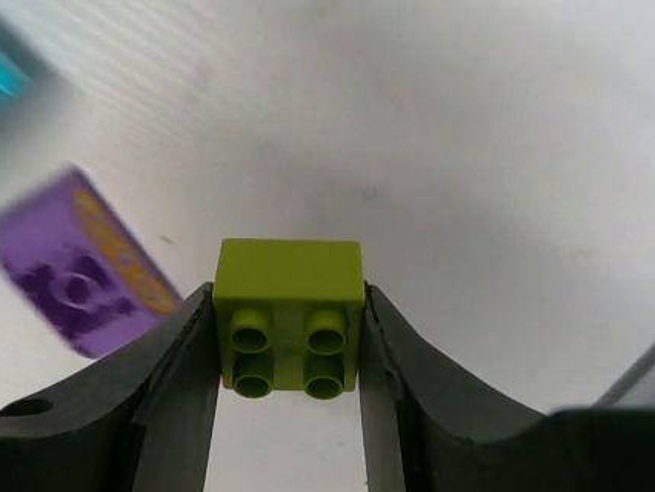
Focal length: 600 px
Q1. dist the surface at (546, 234) to the surface at (448, 405)? Roughly is fine.
A1. 14cm

Q2. Are the camera and the surface at (571, 329) separated by more than 54cm? Reply YES or NO.
A2. NO

Q3. Where along the depth axis is the surface at (546, 234), counting from the camera? Roughly is fine.
A3. 21cm

Q4. Depth reading at the surface at (262, 265)? Roughly is fine.
A4. 13cm

Q5. Is the surface at (448, 405) nearer to the point the photo was taken from than the surface at (88, 197)? Reply YES or NO.
A5. YES

